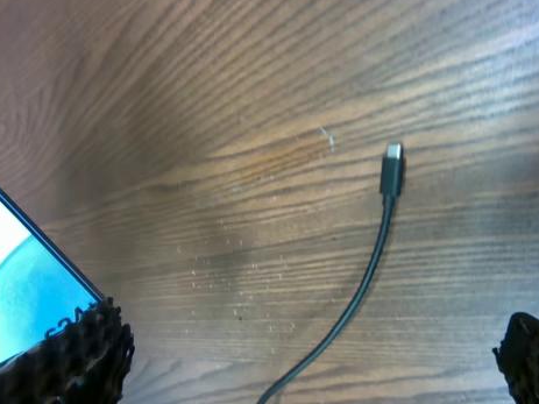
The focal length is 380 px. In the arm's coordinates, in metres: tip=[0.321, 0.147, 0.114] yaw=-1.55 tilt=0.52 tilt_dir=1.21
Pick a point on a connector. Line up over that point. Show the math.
Connector: at (391, 172)
Going straight down, the gripper lands at: (433, 211)
Offset right in the picture ≈ -0.021 m
Offset up in the picture ≈ 0.019 m
Picture right, in the arm's axes = (cos(yaw), sin(yaw)) = (cos(-1.55), sin(-1.55)) = (0.021, -1.000)
Picture up, in the arm's axes = (-sin(yaw), cos(yaw)) = (1.000, 0.021)
Move = offset right · picture right + offset up · picture up = -0.021 · (0.021, -1.000) + 0.019 · (1.000, 0.021) = (0.019, 0.021) m
Target = tip + move = (0.321, 0.147) + (0.019, 0.021) = (0.340, 0.168) m
Distance to move = √(0.019² + 0.021²) = 0.028 m
Lined up before moving (within 0.02 m)? 0.028 ≥ 0.02, so no
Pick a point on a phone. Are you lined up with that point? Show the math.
Phone: at (21, 288)
Going straight down, the gripper lands at: (433, 211)
Offset right in the picture ≈ -0.157 m
Offset up in the picture ≈ -0.029 m
Picture right, in the arm's axes = (cos(yaw), sin(yaw)) = (cos(-1.55), sin(-1.55)) = (0.021, -1.000)
Picture up, in the arm's axes = (-sin(yaw), cos(yaw)) = (1.000, 0.021)
Move = offset right · picture right + offset up · picture up = -0.157 · (0.021, -1.000) + (-0.029) · (1.000, 0.021) = (-0.032, 0.156) m
Target = tip + move = (0.321, 0.147) + (-0.032, 0.156) = (0.289, 0.303) m
Distance to move = √((-0.032)² + 0.156²) = 0.159 m
Lined up (within 0.02 m)? 0.159 ≥ 0.02, so no
